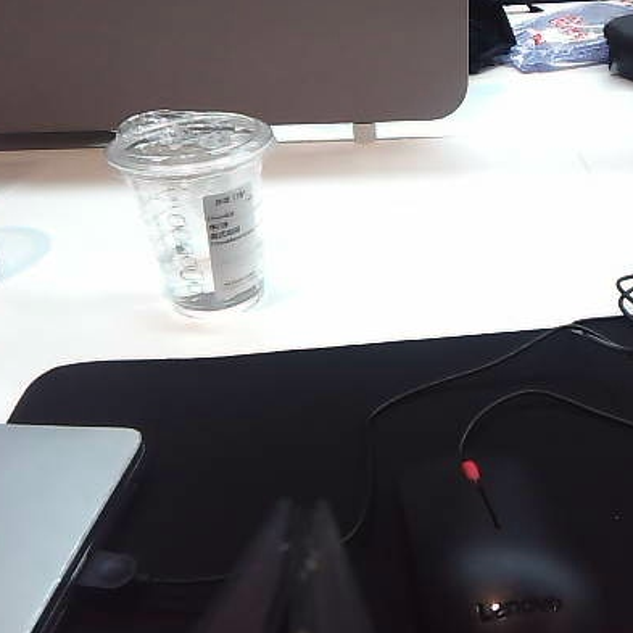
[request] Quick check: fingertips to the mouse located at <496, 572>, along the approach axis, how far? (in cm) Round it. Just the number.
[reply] 9
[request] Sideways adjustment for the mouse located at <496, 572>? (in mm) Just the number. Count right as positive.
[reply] 47
